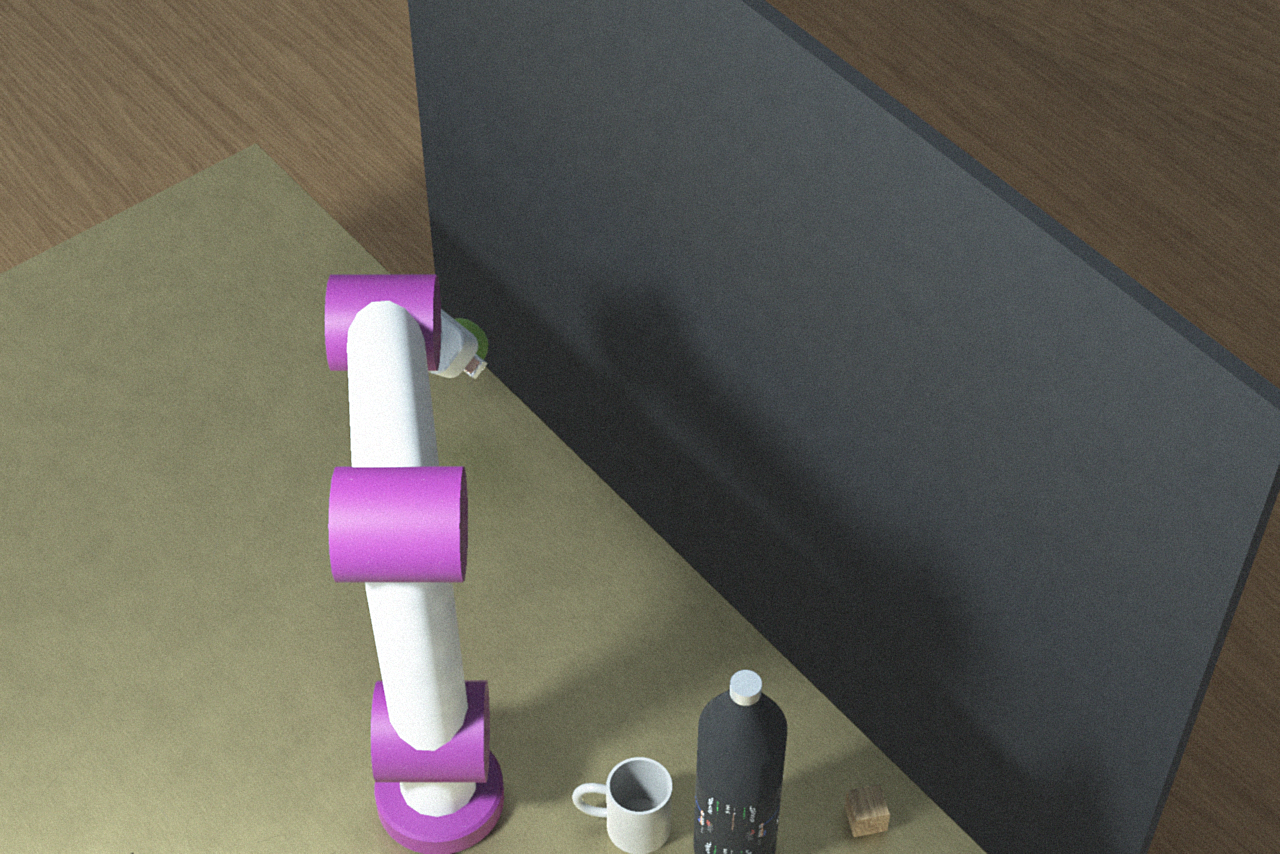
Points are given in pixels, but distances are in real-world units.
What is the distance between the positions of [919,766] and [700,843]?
2.531ft

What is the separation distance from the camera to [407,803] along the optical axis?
7.640 feet

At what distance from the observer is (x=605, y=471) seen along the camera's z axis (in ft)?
10.981

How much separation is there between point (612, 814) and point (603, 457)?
109.1 centimetres

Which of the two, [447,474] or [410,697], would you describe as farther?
[410,697]

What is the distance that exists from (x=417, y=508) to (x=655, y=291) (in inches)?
41.51

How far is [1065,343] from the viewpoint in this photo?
2.240 metres

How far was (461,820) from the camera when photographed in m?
2.317

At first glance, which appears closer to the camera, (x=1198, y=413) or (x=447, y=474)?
(x=447, y=474)

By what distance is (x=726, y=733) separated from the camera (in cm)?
212.4

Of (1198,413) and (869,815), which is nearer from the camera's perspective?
(1198,413)

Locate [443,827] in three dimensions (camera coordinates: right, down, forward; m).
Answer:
(-0.206, 0.421, 2.312)

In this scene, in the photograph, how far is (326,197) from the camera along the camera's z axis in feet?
14.043

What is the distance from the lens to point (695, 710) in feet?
8.025

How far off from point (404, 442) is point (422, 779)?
412 millimetres

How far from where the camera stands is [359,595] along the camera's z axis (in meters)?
2.545

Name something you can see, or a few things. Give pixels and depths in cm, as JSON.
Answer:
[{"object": "block", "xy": [867, 810], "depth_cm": 232.3}, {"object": "mug", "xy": [633, 804], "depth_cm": 236.5}]

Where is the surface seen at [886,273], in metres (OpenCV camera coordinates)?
(0.274, -0.170, 2.442)
